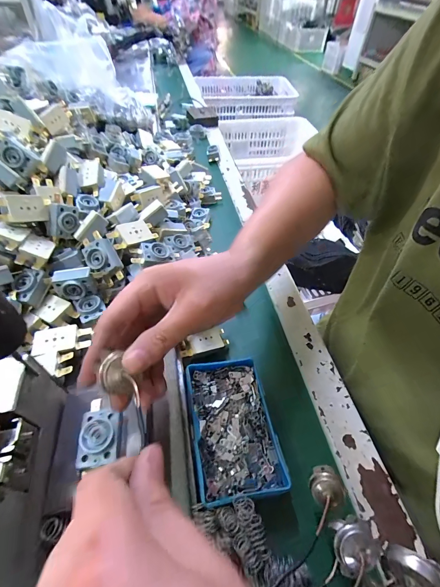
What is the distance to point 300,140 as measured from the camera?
123.4cm

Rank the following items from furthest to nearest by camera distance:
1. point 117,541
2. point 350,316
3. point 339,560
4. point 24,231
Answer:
1. point 350,316
2. point 24,231
3. point 339,560
4. point 117,541

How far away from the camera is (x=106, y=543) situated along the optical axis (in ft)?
0.28

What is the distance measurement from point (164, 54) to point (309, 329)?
4.976 feet

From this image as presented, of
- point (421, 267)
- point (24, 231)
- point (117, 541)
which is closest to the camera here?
point (117, 541)

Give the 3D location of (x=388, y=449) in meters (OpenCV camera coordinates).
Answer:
(0.164, 0.152, 0.288)

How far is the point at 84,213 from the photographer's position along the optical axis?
13.62 inches

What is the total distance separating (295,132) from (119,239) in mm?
1183

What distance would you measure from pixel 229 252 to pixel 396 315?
0.17 metres

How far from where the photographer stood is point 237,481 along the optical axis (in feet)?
0.79

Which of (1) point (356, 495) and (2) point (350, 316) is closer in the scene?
(1) point (356, 495)

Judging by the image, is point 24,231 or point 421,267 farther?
point 24,231

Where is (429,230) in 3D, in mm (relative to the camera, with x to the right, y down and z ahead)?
(159, -48, 223)

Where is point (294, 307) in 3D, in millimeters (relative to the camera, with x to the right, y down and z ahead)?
(95, 18, 374)

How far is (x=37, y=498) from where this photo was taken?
0.18 m

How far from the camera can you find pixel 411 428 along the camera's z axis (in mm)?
269

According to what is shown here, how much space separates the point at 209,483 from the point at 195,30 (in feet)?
8.20

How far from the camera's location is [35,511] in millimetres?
177

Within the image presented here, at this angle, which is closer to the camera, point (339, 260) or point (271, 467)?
point (271, 467)

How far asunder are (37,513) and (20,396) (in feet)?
0.23

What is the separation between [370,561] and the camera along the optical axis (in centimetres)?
19.9

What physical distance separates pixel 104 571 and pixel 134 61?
60.74 inches

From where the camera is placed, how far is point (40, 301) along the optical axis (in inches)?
11.78
